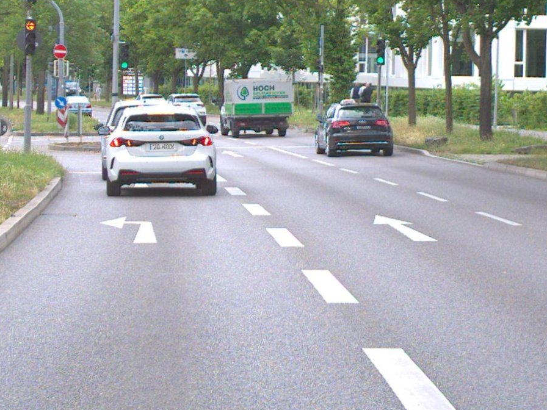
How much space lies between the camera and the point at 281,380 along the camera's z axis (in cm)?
1181

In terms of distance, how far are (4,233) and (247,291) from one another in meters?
6.36

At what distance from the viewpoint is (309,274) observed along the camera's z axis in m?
19.0

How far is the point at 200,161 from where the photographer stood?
33468 mm

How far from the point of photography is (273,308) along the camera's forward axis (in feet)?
52.6

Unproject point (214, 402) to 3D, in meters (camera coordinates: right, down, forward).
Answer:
(-0.31, 1.02, 10.88)

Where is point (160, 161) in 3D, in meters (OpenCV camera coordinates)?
(-1.82, -0.68, 33.45)

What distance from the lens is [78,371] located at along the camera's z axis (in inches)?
473

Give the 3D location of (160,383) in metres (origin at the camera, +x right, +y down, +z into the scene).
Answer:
(-0.62, 0.97, 11.49)

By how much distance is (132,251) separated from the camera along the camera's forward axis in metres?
21.8

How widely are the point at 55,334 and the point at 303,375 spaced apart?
260 centimetres

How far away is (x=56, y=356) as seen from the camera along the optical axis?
12812 mm

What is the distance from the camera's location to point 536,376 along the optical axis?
12.1 m

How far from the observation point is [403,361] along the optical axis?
1267 cm

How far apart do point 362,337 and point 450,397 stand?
2745mm
